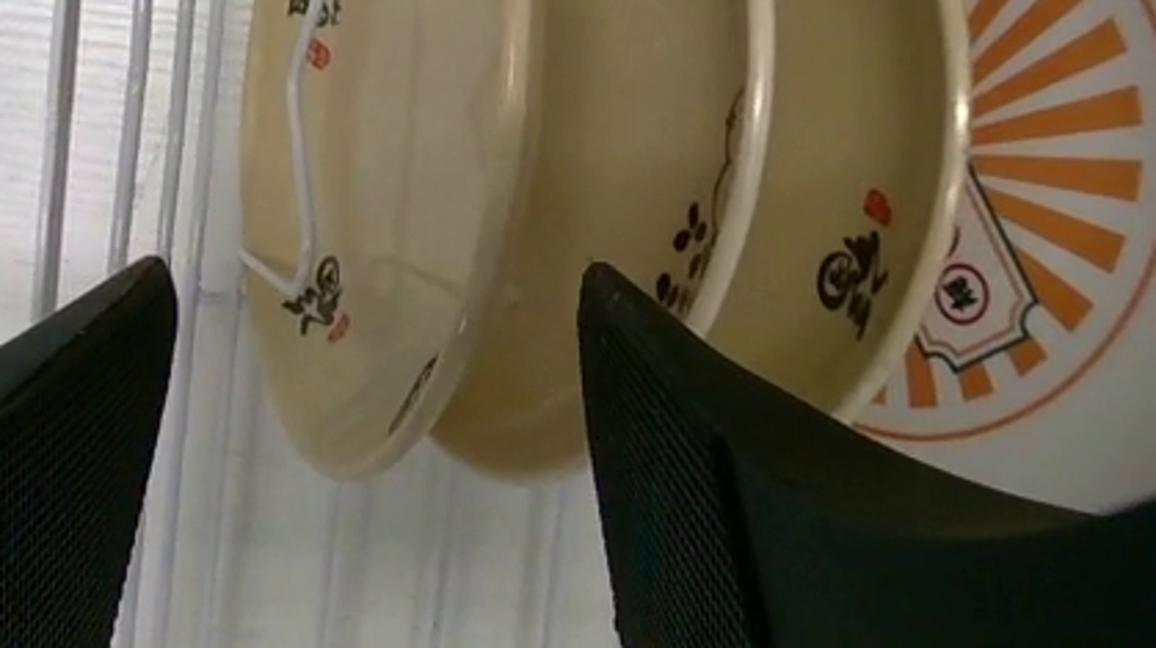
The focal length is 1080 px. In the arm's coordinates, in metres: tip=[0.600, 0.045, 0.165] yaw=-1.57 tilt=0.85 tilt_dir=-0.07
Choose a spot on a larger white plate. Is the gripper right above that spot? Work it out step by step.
Larger white plate: pixel (1113, 39)
Spot straight below the gripper: (363, 229)
Gap right in the image ≈ 0.123 m
Gap up in the image ≈ 0.037 m
Image right, in the arm's axes = (cos(yaw), sin(yaw)) = (cos(-1.57), sin(-1.57)) = (0.001, -1.000)
Image up, in the arm's axes = (-sin(yaw), cos(yaw)) = (1.000, 0.001)
Move = gap right × image right + gap up × image up = 0.123 × (0.001, -1.000) + 0.037 × (1.000, 0.001) = (0.037, -0.123) m
Target = tip + move = (0.600, 0.045) + (0.037, -0.123) = (0.637, -0.078) m
Distance to move = √(0.037² + (-0.123)²) = 0.128 m
Lined up (within 0.02 m)? 0.128 ≥ 0.02, so no
